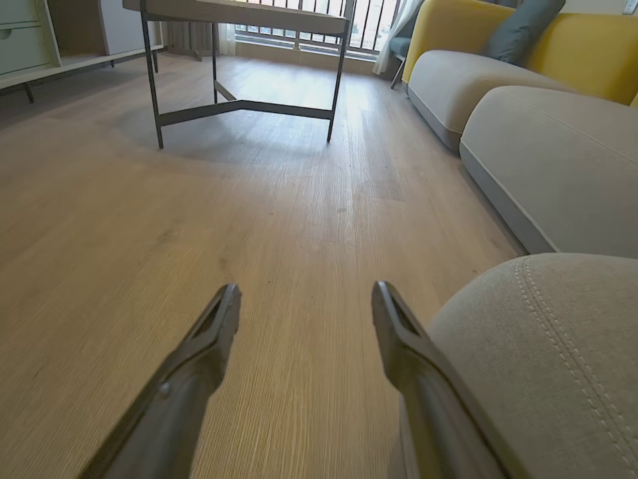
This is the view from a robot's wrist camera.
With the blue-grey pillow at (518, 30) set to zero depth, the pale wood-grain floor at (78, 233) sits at -44.8 in.
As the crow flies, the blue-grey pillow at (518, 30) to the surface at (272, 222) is 77.7 in.
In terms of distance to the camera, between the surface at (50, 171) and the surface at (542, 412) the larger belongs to the surface at (50, 171).
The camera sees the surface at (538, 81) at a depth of 53.7 in.
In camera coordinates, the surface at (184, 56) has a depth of 106.4 in.
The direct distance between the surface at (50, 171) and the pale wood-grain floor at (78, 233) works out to 15.2 in.
